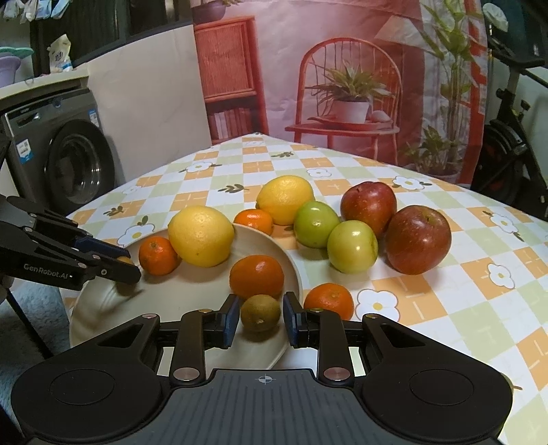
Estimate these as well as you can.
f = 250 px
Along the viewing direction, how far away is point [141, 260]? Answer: 22.2 centimeters.
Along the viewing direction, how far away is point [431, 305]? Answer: 17.8 centimeters.
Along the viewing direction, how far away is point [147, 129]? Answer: 110.9 centimeters.
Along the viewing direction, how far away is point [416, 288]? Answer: 19.6 centimeters.
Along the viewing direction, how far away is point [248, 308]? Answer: 16.2 centimeters.
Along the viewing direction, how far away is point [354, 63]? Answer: 70.5 centimeters.
